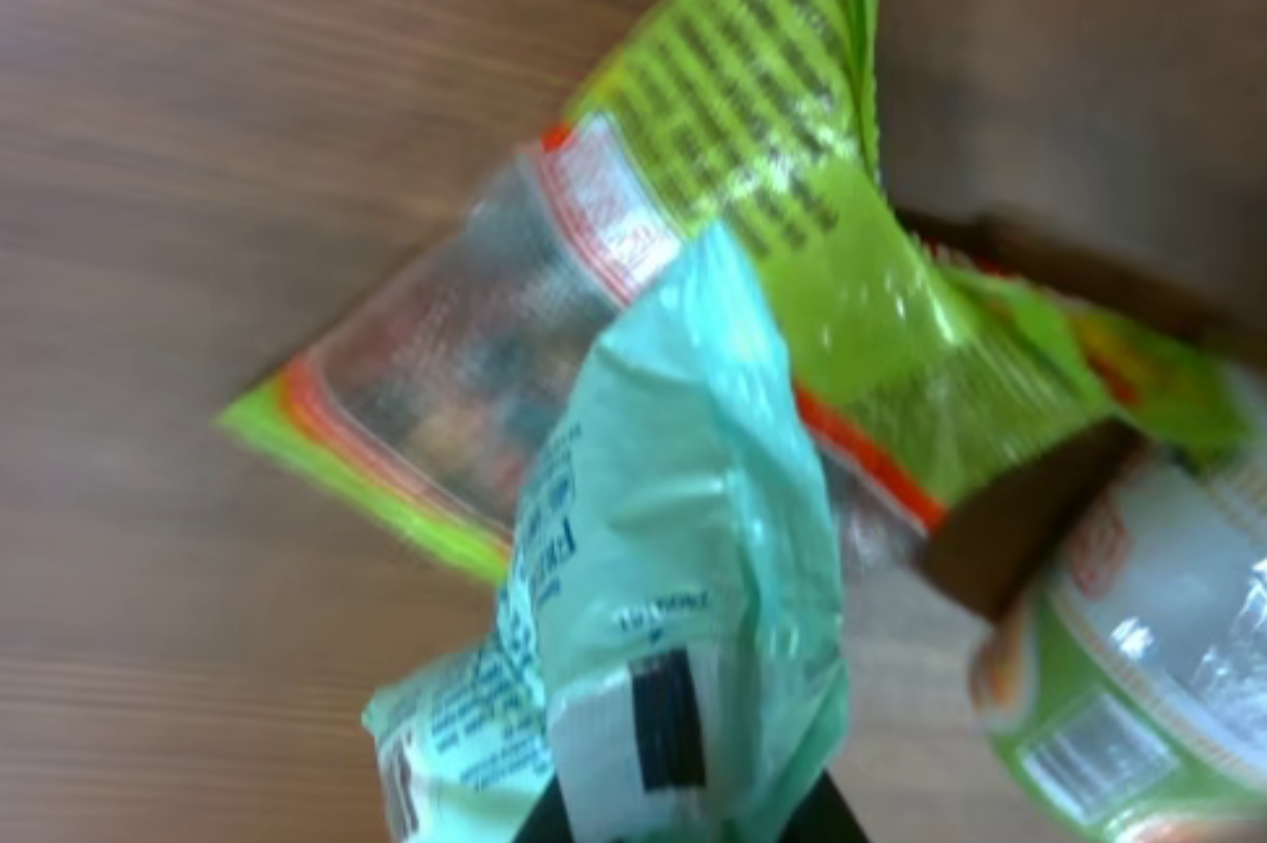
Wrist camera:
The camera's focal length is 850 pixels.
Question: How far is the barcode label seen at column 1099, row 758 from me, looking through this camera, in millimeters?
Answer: The barcode label seen at column 1099, row 758 has a depth from the camera of 196 millimeters.

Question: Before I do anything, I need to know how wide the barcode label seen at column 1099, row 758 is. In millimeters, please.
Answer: The barcode label seen at column 1099, row 758 is roughly 22 millimeters across.

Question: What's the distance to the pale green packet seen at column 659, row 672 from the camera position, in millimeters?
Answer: In this image, the depth of the pale green packet seen at column 659, row 672 is roughly 68 millimeters.

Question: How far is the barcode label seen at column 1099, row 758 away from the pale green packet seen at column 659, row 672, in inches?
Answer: The barcode label seen at column 1099, row 758 and the pale green packet seen at column 659, row 672 sit about 6.6 inches from each other.

